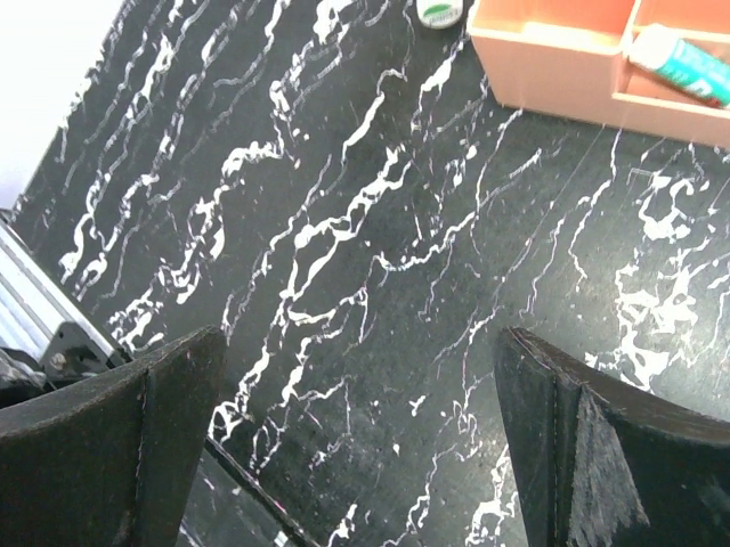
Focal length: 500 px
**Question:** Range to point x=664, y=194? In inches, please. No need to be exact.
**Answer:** Maybe 12 in.

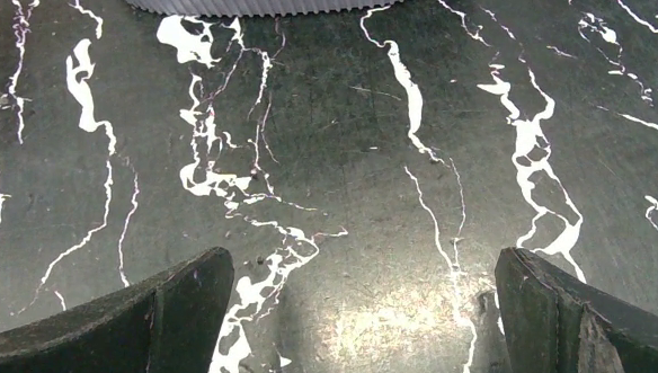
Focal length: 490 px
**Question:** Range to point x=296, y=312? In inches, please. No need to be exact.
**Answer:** Maybe 7 in.

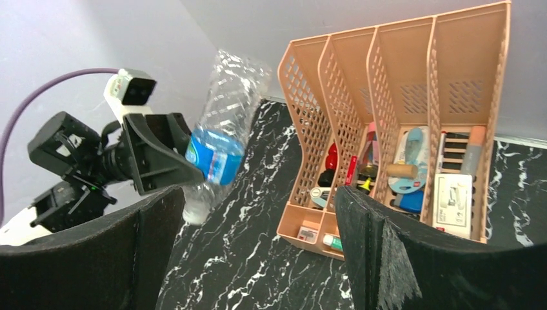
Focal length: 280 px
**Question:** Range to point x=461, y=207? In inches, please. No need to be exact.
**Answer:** Maybe 18 in.

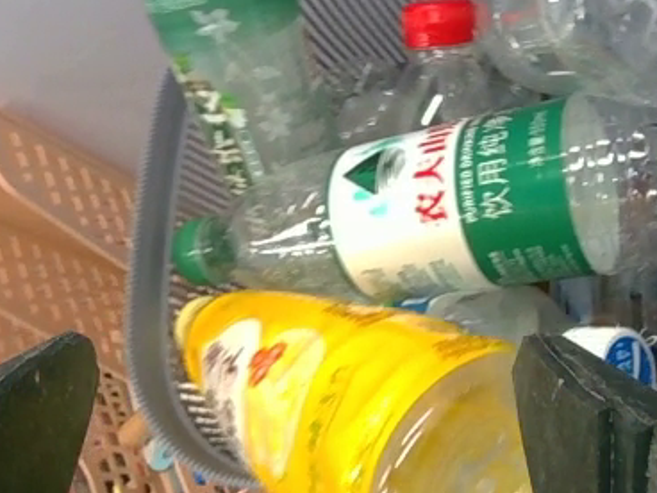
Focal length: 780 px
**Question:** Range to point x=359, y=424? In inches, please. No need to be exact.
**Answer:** Maybe 7 in.

